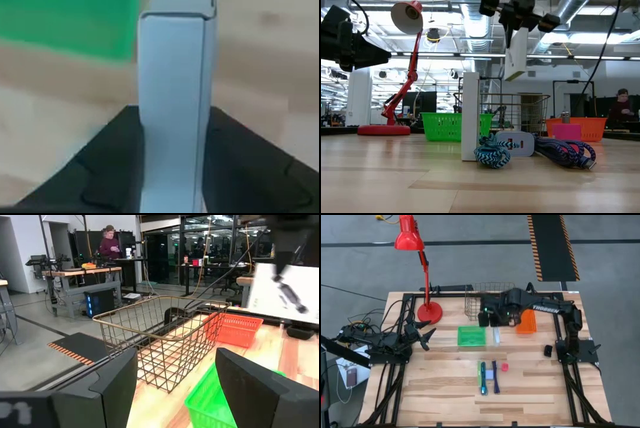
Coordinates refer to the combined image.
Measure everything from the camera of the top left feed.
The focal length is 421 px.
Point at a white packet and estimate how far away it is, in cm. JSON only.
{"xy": [175, 85], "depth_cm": 9.0}
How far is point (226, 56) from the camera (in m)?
0.317
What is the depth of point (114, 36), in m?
0.301
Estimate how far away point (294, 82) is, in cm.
31.1
